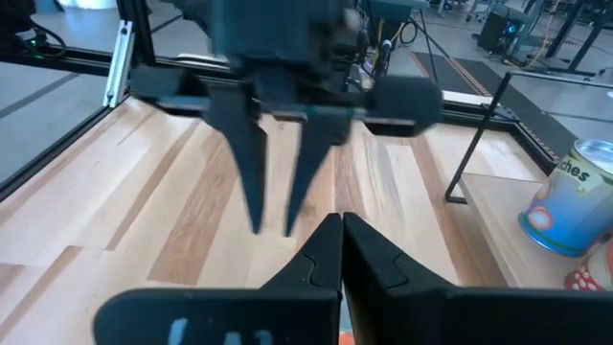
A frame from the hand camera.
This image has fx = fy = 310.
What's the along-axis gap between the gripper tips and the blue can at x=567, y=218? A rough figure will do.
17 cm.
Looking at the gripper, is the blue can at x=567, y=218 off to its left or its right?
Right.
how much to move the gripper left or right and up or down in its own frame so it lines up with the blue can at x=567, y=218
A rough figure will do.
Right: 24 cm, then down: 9 cm.
